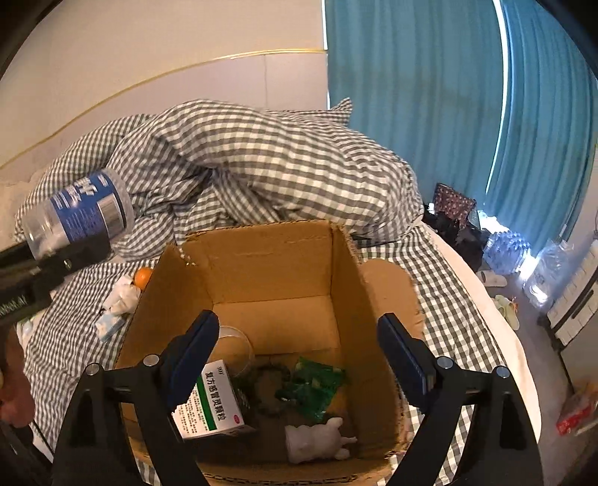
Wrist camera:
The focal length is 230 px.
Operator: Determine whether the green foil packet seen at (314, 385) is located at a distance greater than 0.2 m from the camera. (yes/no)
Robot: Yes.
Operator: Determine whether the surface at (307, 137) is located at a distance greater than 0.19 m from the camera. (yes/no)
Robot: Yes.
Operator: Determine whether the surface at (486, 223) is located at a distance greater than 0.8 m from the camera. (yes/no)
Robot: Yes.
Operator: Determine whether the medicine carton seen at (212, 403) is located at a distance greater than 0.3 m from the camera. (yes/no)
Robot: No.
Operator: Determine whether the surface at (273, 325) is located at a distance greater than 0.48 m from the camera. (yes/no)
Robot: No.
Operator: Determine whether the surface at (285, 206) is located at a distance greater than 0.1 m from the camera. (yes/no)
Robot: Yes.
